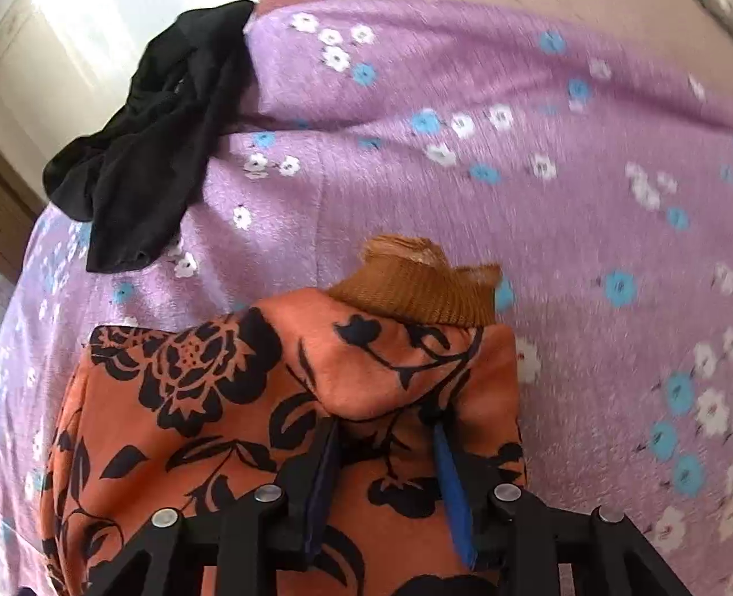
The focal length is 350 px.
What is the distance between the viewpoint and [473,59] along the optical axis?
0.247 meters

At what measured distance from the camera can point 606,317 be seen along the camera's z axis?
0.145 metres

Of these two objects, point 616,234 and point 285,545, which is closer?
point 285,545

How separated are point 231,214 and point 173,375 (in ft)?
0.520

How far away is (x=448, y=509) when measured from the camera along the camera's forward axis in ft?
0.261

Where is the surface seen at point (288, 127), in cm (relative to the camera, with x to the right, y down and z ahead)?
(-7.8, -17.1, 31.5)

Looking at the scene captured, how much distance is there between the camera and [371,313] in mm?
110

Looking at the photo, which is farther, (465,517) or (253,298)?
(253,298)

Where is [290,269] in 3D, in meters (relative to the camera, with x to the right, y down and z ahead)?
(-0.044, -0.017, 0.203)

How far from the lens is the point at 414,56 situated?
255 mm

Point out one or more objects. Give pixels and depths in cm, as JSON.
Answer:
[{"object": "brown ribbed cuff", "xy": [422, 286], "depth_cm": 11.1}, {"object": "orange garment", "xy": [206, 389], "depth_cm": 11.3}, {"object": "crumpled black garment", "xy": [149, 149], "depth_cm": 26.7}]

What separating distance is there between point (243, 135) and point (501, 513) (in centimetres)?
33.3

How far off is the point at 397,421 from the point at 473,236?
12.7cm

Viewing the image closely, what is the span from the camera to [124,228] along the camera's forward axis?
0.265 meters

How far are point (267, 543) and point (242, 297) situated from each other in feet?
0.521

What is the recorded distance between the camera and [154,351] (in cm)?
13.2

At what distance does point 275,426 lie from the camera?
0.108m

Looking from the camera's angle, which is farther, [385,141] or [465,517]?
[385,141]
